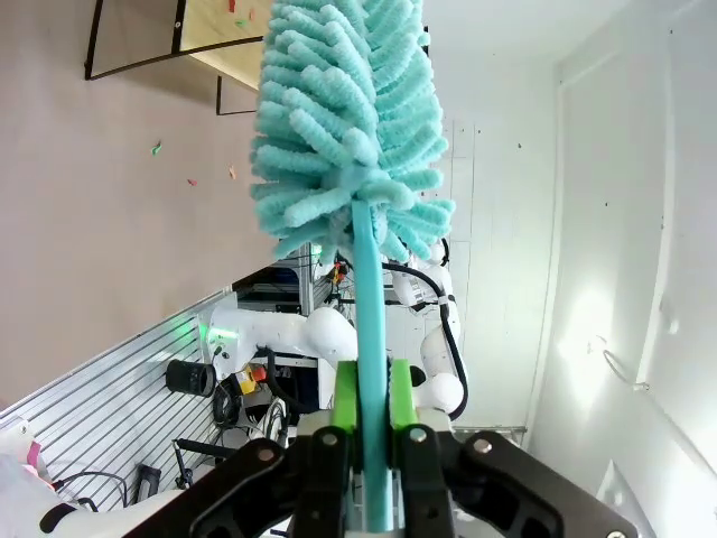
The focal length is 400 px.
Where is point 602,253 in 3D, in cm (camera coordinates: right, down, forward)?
(172.6, -23.8, 262.1)

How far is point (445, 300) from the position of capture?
1183 millimetres

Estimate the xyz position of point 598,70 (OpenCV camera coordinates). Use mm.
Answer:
(1714, -1596, 2346)

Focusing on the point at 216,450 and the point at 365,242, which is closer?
the point at 365,242

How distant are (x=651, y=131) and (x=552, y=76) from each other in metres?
1.71

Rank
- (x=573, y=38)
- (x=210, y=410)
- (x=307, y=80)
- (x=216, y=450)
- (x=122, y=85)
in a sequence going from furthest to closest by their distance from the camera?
(x=573, y=38), (x=210, y=410), (x=216, y=450), (x=122, y=85), (x=307, y=80)

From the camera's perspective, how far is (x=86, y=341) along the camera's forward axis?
0.45 metres

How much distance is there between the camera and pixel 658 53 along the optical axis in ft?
5.09

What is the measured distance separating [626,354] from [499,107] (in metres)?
2.43

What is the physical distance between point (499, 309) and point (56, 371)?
3.86 meters

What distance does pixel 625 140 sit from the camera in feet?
7.04

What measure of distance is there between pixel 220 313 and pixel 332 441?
1053 millimetres

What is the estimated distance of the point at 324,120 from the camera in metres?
0.13

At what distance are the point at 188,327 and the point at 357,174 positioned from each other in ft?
3.17

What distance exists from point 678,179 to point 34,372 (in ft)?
8.07

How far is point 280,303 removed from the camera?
227.6cm

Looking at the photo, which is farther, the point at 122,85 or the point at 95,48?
the point at 122,85

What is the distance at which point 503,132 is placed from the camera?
3.41m

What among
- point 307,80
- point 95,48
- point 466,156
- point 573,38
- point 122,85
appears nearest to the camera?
point 307,80

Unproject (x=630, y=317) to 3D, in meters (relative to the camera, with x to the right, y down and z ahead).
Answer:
(1.656, 0.197, 2.171)

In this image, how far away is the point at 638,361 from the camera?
2038mm

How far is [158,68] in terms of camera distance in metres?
0.54

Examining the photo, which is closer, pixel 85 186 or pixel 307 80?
pixel 307 80
